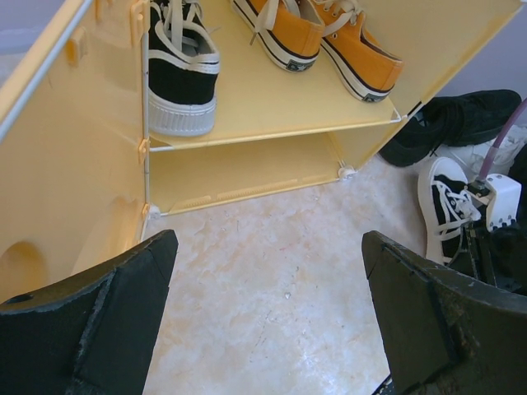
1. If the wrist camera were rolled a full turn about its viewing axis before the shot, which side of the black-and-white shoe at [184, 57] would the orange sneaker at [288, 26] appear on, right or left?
right
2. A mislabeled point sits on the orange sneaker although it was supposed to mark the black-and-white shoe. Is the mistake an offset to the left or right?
right
